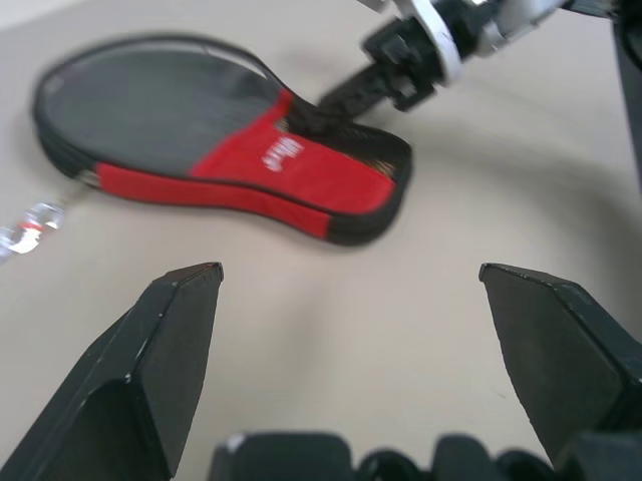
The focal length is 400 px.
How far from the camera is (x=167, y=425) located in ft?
0.217

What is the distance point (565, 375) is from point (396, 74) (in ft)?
0.803

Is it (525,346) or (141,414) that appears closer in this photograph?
(141,414)

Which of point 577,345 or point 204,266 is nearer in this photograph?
point 577,345

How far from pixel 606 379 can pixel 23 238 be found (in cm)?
26.5

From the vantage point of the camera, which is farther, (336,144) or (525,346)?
(336,144)

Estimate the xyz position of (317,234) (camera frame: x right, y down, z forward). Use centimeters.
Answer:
(-0.2, -0.4, 24.3)

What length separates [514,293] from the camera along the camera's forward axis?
0.089 m

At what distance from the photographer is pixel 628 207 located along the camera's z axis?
0.309 m

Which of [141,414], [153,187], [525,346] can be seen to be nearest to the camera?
[141,414]

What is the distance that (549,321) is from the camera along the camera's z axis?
2.94 inches

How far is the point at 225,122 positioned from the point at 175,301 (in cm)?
23.9

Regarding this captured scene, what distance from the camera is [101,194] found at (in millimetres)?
246

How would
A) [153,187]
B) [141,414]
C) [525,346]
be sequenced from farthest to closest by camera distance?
[153,187] → [525,346] → [141,414]

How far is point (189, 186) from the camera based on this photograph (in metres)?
0.240

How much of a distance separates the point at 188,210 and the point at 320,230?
0.284 ft

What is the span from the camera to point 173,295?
7.3 cm

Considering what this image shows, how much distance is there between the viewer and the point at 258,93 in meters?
0.314

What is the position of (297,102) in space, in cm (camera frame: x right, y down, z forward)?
(-1.8, -10.9, 30.6)

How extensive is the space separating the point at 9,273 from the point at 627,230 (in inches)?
15.91

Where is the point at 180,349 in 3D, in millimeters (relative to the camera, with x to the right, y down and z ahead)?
(-26, 20, 72)

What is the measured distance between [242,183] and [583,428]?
0.211m

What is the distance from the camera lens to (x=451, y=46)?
255 millimetres
